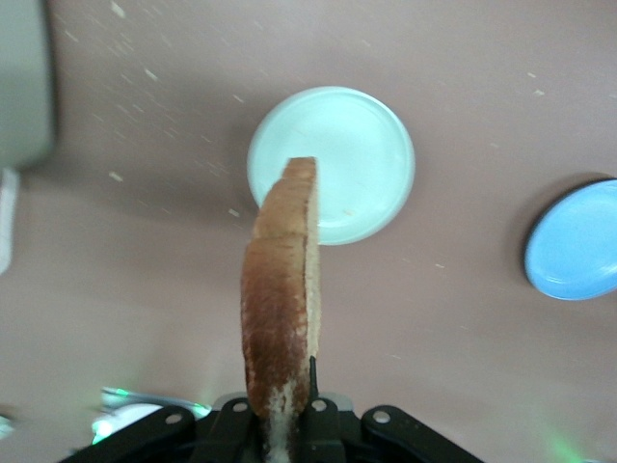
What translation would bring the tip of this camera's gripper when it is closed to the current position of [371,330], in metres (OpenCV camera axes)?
(0.110, 0.096, 0.459)

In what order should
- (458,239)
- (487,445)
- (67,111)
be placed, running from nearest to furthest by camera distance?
(67,111) < (458,239) < (487,445)

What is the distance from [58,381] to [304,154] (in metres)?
0.574

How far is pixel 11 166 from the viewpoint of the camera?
0.359 metres

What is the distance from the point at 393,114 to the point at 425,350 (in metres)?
0.419

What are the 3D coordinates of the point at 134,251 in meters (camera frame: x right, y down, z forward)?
(-0.249, 0.022, 0.523)

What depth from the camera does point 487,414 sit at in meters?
0.750

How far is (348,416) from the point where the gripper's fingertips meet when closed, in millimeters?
50

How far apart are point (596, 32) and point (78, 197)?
0.655 meters

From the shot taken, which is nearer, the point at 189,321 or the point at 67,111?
the point at 67,111

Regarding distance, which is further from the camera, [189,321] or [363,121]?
[189,321]

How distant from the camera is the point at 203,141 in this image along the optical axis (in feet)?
1.497

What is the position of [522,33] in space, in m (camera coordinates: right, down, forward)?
(0.239, -0.230, 0.421)

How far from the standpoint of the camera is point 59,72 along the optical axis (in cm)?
40.8

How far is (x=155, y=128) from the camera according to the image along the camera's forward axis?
445mm

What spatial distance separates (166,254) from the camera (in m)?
0.528

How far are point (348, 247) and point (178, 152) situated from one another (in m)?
0.261

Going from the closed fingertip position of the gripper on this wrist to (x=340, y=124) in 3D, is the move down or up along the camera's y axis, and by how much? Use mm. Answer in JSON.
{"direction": "up", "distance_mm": 197}

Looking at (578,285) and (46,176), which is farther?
(578,285)

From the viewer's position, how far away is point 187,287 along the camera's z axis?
558 mm

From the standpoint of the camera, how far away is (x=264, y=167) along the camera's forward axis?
1.524ft

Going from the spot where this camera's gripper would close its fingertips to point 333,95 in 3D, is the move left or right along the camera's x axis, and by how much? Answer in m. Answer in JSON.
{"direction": "right", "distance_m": 0.035}

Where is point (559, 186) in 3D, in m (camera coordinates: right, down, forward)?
(0.345, -0.068, 0.516)

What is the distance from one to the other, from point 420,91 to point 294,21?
166 millimetres

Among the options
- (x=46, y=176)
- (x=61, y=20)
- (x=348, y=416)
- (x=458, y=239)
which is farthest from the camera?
(x=458, y=239)

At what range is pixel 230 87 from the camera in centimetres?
42.9

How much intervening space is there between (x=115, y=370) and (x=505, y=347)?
68.2 centimetres
